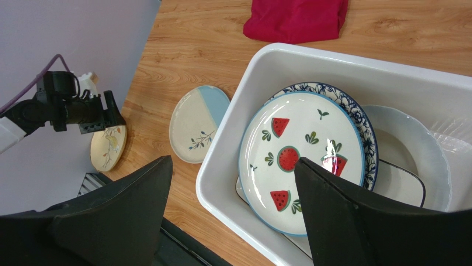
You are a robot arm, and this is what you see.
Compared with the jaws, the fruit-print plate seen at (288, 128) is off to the right.
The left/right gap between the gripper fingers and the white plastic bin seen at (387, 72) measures 18 cm to the right.
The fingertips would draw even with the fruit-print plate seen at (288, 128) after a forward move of 16 cm.
